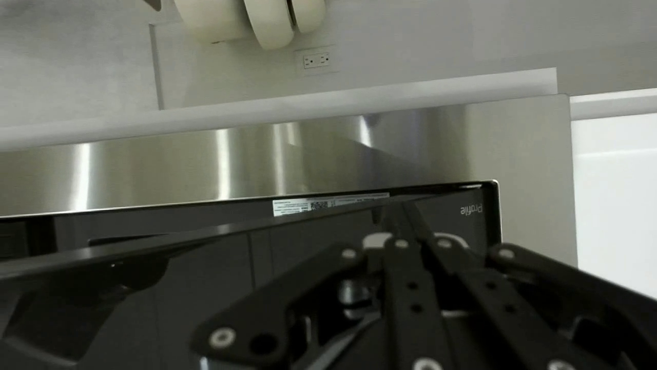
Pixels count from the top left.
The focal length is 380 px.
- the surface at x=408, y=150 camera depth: 36 cm
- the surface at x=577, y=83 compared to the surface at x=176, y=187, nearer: the surface at x=176, y=187
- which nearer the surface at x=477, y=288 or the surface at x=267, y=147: the surface at x=477, y=288
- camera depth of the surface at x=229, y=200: 39 cm
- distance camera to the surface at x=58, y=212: 42 cm
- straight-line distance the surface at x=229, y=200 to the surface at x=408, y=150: 19 cm
